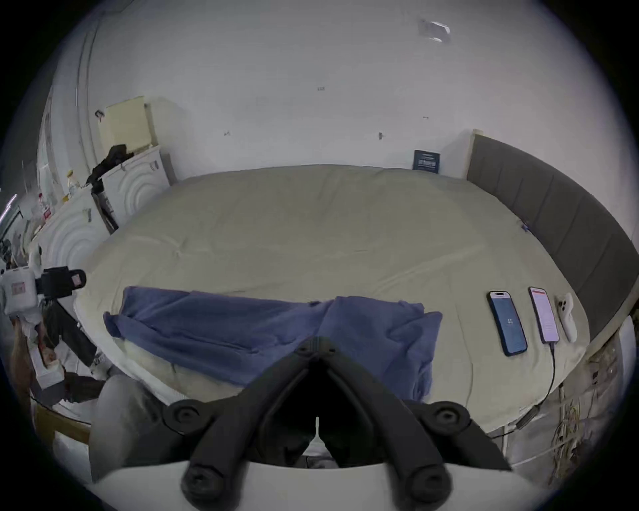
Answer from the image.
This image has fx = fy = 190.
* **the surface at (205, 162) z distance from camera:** 113.3 cm
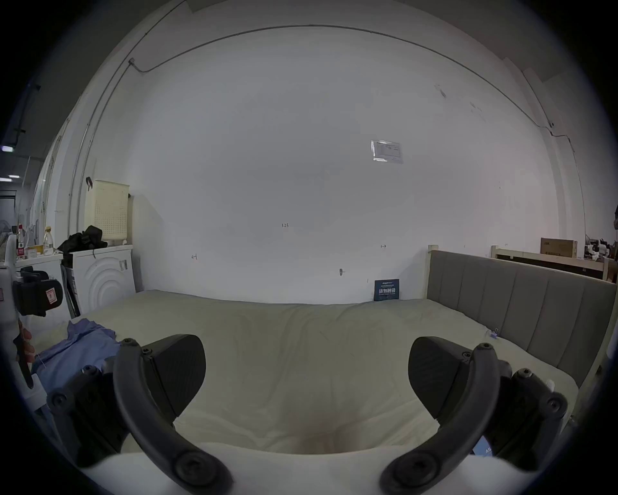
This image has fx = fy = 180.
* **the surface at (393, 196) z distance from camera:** 107.0 cm
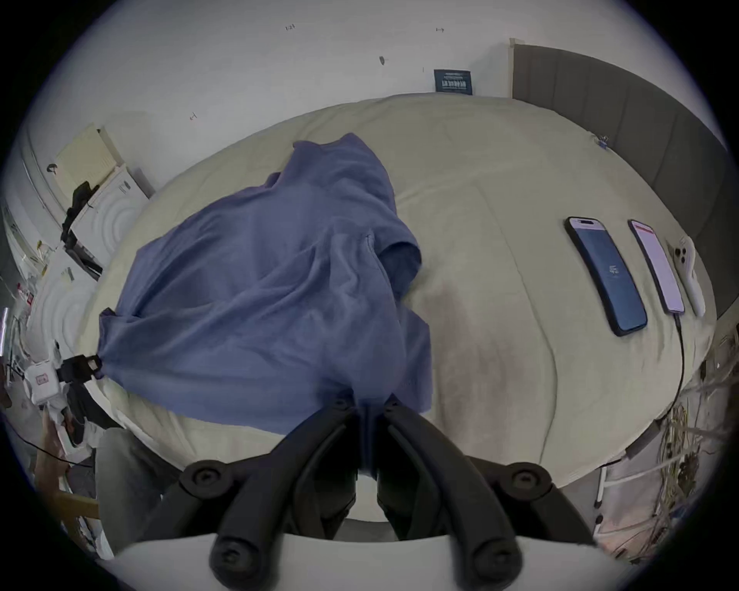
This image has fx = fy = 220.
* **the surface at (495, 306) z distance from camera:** 15.6 cm
